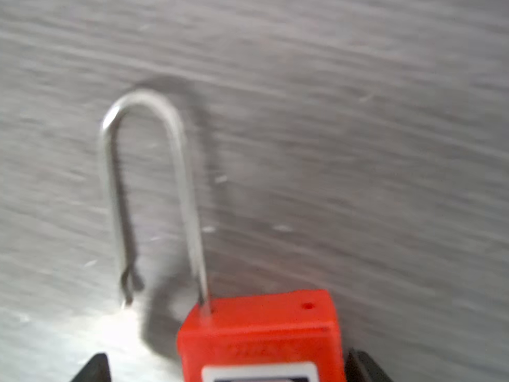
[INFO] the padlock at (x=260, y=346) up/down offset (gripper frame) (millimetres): 18 up
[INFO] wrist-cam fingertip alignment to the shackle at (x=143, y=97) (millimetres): 24 to the left / 60 up
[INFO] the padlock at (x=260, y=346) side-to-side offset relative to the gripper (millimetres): 8 to the right
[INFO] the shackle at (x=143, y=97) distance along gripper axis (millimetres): 39
